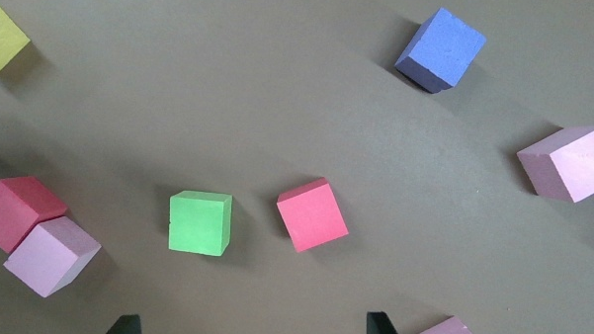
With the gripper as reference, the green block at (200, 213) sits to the left.
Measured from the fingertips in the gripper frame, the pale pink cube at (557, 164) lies 30.1 cm right, 4.7 cm up and 23.3 cm forward.
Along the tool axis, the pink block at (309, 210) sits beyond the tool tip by 24.5 cm.
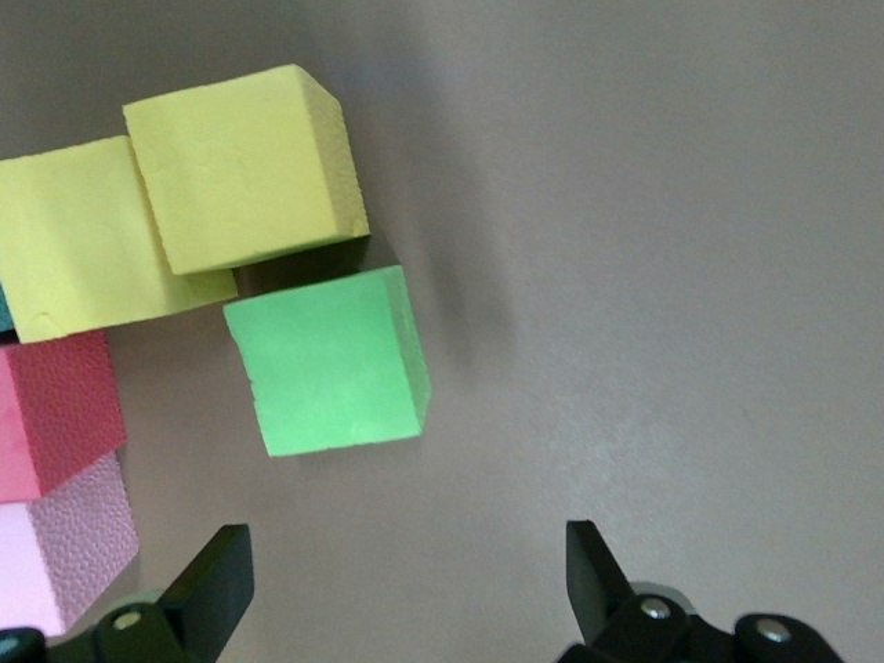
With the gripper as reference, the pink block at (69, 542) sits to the left.
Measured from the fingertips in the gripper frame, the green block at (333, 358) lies 2.9 cm left, 4.7 cm up and 3.6 cm forward.
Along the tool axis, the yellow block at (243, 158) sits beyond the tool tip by 3.3 cm.
